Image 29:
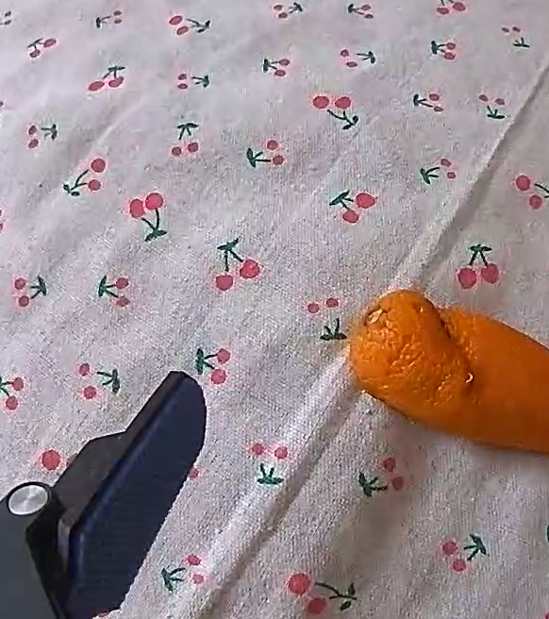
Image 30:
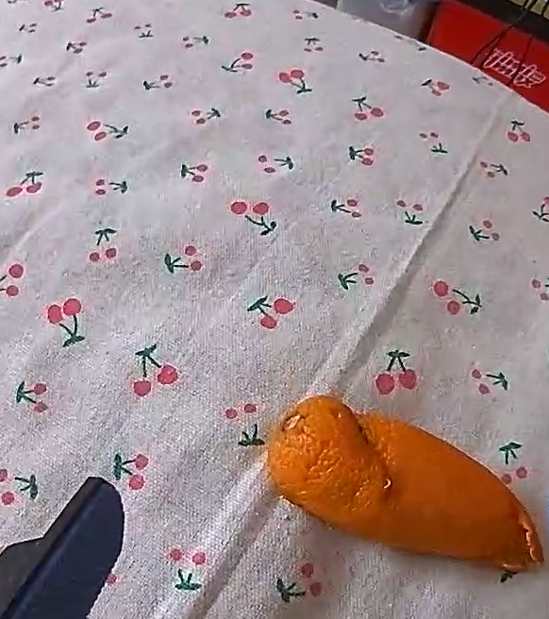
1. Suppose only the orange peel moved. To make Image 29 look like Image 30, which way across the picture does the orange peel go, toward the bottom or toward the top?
toward the bottom
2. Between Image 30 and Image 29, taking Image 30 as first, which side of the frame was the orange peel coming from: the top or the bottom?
the bottom
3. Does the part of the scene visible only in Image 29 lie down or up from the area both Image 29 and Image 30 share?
down
